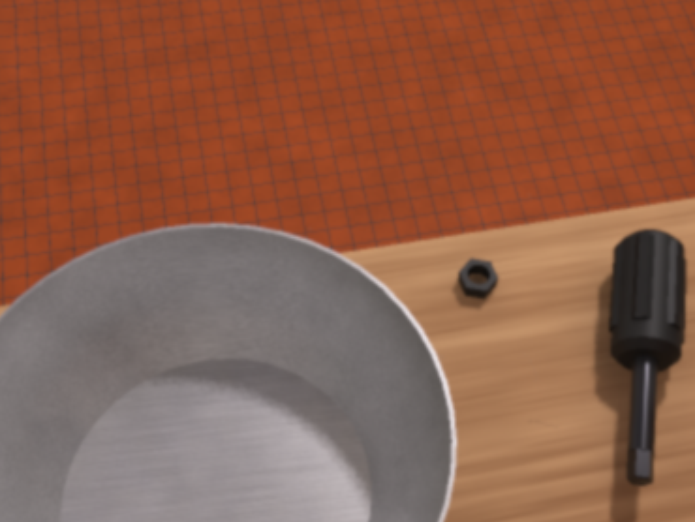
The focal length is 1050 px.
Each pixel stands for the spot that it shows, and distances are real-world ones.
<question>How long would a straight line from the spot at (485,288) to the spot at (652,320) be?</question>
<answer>62 mm</answer>
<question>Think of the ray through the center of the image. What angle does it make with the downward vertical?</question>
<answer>32°</answer>
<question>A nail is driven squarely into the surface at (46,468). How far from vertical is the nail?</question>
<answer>50°</answer>
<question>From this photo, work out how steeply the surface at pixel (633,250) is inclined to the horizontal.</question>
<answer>51°</answer>
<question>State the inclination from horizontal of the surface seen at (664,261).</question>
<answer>6°</answer>
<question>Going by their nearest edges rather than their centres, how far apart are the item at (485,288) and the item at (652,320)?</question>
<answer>41 mm</answer>
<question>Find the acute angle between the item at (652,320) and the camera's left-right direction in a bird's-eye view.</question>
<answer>79°</answer>
